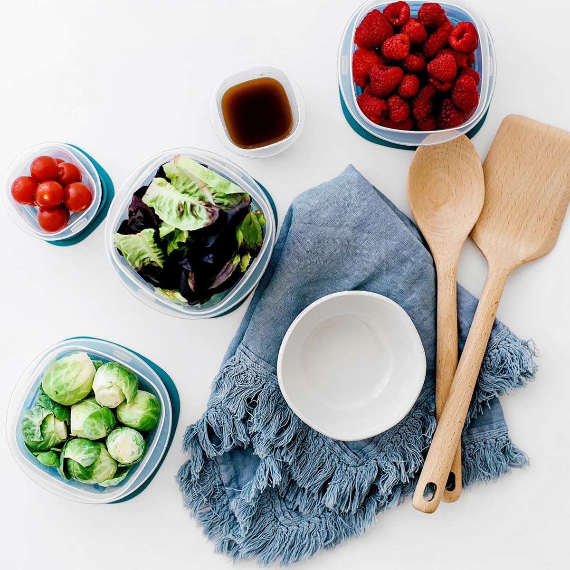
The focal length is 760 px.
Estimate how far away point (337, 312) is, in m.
0.64
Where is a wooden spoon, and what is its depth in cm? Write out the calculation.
Location: (444, 238)
Opposite edges: (444, 144), (447, 500)
Size in the image = sqrt((447 - 444)**2 + (500 - 144)**2) = 356 px
Physical size ~ 30.1 cm
Depth = focal length * physical size / size in the image = 760 * 30.1 / 356 = 64.3 cm
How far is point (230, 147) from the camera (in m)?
0.65
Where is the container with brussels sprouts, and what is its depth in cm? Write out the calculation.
Location: (90, 419)
Opposite edges: (22, 422), (159, 416)
Size in the image = sqrt((159 - 22)**2 + (422 - 416)**2) = 137 px
Physical size ~ 11.5 cm
Depth = focal length * physical size / size in the image = 760 * 11.5 / 137 = 63.8 cm
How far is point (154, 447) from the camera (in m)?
0.65
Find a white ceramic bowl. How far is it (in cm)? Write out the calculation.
Location: (351, 365)
Opposite edges: (311, 426), (393, 302)
Size in the image = sqrt((393 - 311)**2 + (426 - 302)**2) = 149 px
Physical size ~ 12.6 cm
Depth = focal length * physical size / size in the image = 760 * 12.6 / 149 = 64.3 cm
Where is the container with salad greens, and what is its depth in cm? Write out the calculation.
Location: (191, 234)
Opposite edges: (119, 191), (261, 275)
Size in the image = sqrt((261 - 119)**2 + (275 - 191)**2) = 165 px
Physical size ~ 12.5 cm
Depth = focal length * physical size / size in the image = 760 * 12.5 / 165 = 57.6 cm
